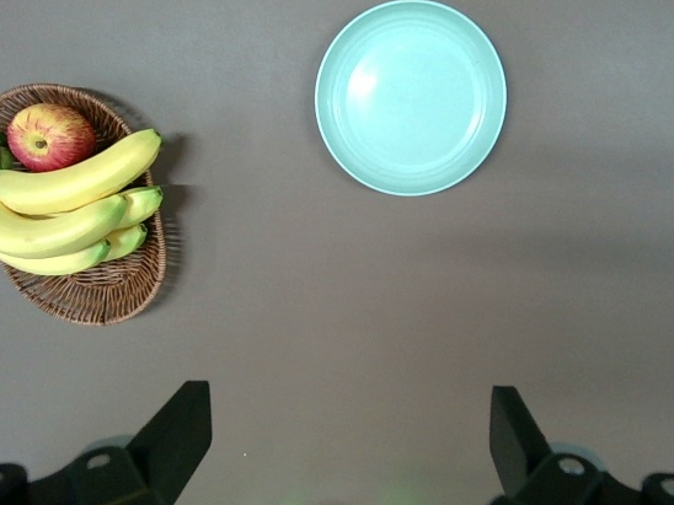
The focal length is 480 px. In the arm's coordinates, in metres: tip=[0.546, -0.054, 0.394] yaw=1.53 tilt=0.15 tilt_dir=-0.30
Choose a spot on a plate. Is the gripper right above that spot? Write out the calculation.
Plate: pixel (411, 85)
Going straight down, the gripper lands at: (385, 208)
Gap right in the image ≈ 0.031 m
Gap up in the image ≈ 0.135 m
Image right, in the arm's axes = (cos(yaw), sin(yaw)) = (cos(1.53), sin(1.53)) = (0.041, 0.999)
Image up, in the arm's axes = (-sin(yaw), cos(yaw)) = (-0.999, 0.041)
Move = gap right · image right + gap up · image up = 0.031 · (0.041, 0.999) + 0.135 · (-0.999, 0.041) = (-0.134, 0.037) m
Goal = tip + move = (0.546, -0.054) + (-0.134, 0.037) = (0.412, -0.017) m
Distance to move = √((-0.134)² + 0.037²) = 0.139 m
Lined up (within 0.02 m)? 0.139 ≥ 0.02, so no
